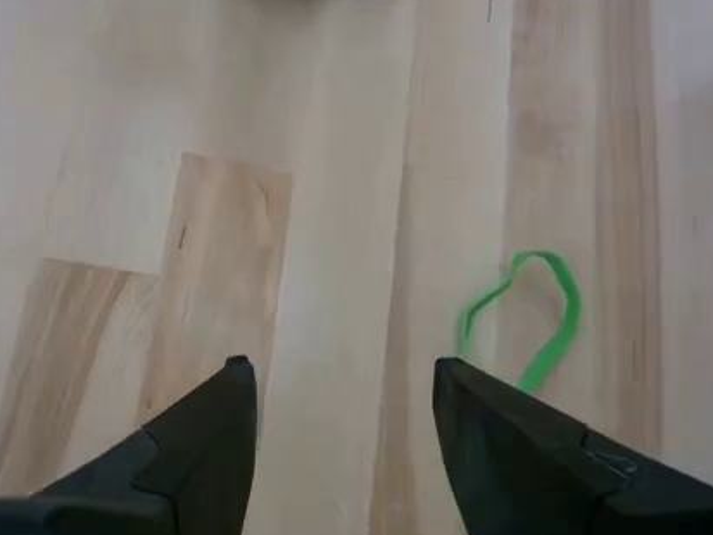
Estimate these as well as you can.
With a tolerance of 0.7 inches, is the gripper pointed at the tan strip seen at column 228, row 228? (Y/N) N
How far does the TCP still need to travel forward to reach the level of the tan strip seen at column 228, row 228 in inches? 4.2 inches
